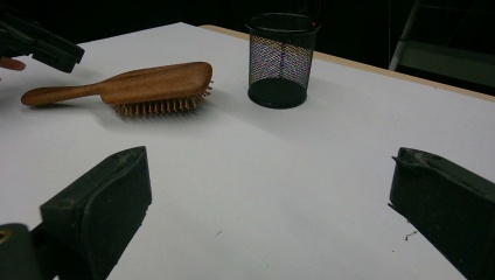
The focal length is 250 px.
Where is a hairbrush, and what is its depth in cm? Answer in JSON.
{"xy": [134, 84], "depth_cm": 28.5}
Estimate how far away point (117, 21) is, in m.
1.24
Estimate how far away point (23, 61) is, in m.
0.45
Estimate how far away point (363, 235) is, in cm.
18.7
